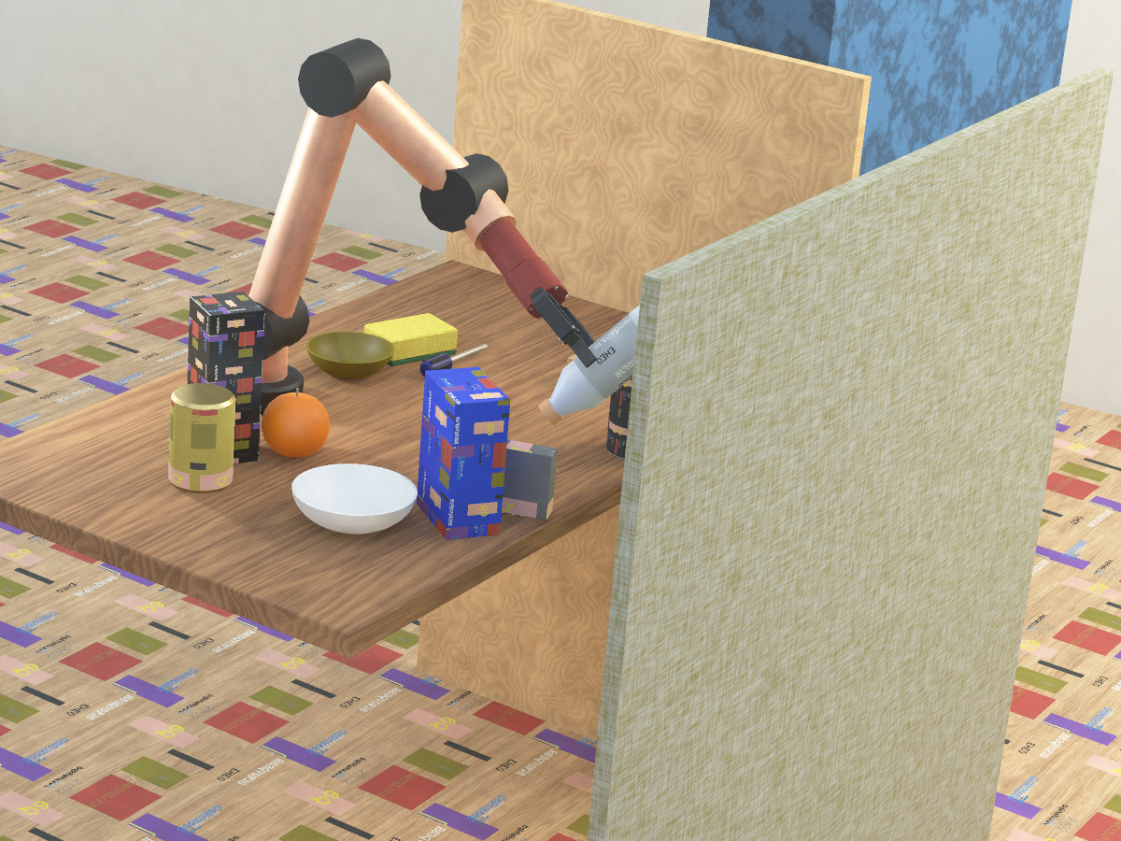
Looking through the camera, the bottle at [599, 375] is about 3.17 meters away.
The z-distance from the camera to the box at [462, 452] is 3.06 meters.
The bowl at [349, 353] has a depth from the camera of 3.58 meters.
